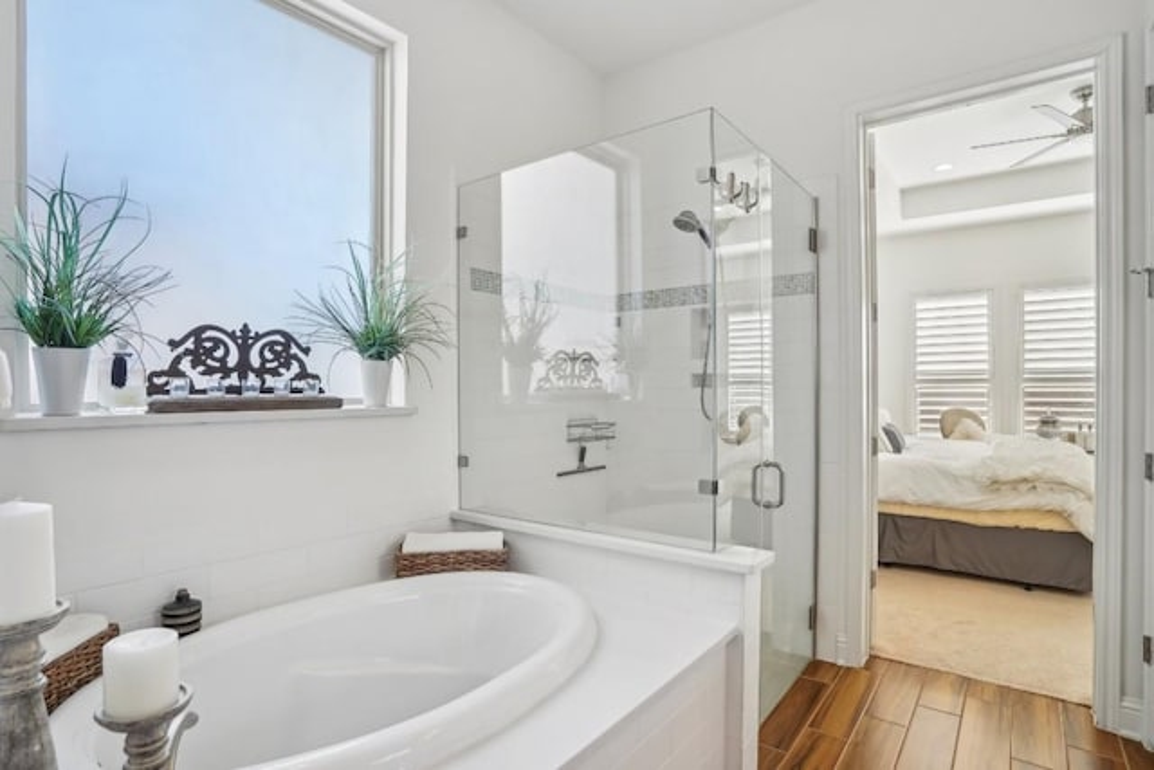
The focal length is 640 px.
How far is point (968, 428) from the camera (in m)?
6.16
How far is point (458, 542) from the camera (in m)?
2.25
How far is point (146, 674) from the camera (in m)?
0.70
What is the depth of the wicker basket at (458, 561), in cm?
218.0
